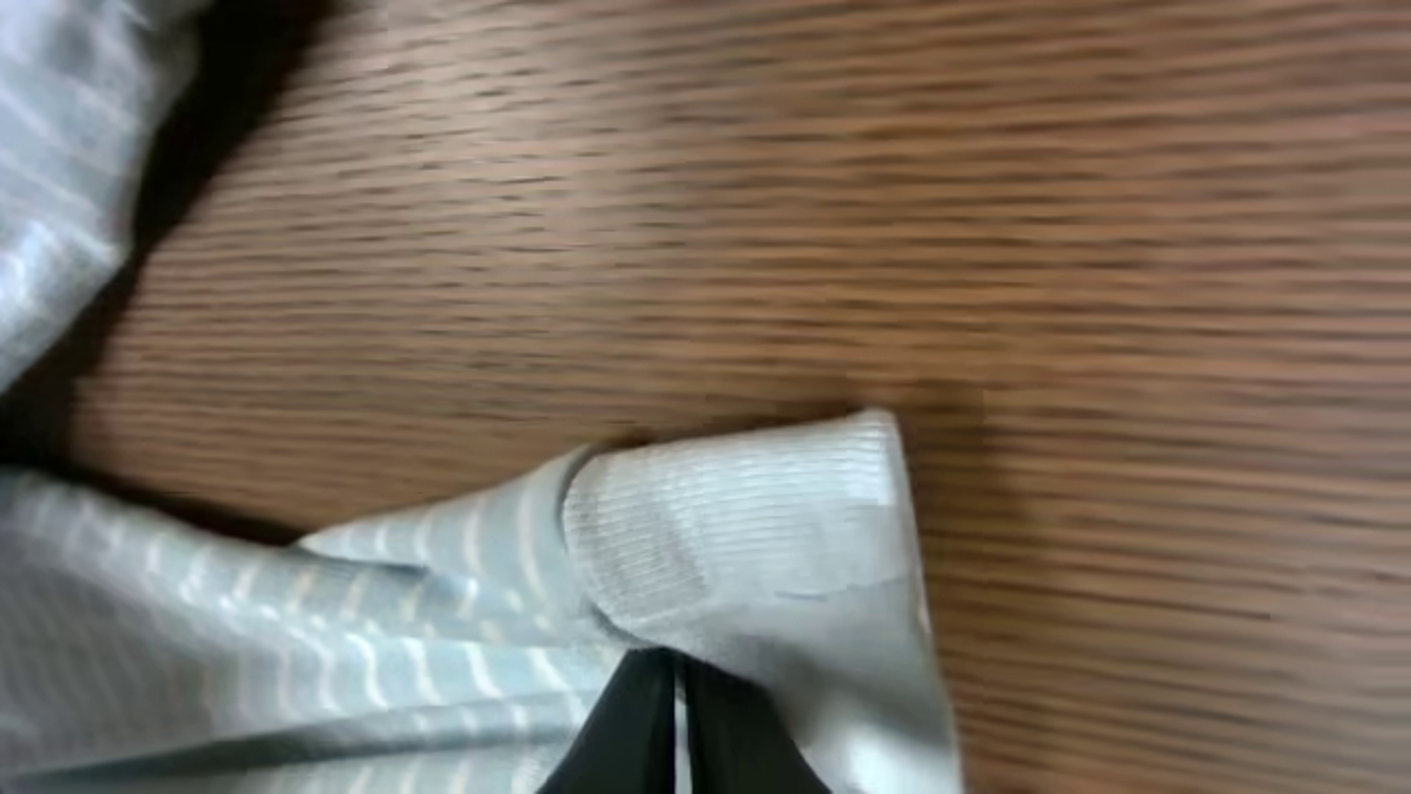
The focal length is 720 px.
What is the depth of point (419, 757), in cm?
11.6
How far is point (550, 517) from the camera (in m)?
0.090
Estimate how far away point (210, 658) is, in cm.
12.7
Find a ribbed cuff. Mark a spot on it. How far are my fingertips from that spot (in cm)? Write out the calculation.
Where the fingertips would meet: pixel (697, 657), depth ≈ 9.5 cm
Ribbed cuff: pixel (733, 521), depth ≈ 8.1 cm
Ahead = object depth - fingertip depth = 8.1 - 9.5 = -1.4 cm
Right of the fingertips ≈ 0.4 cm
Down from the fingertips ≈ -2.1 cm
Distance = √(ahead² + right² + down²) = √((-1.4)² + 0.4² + (-2.1)²) = 2.6 cm
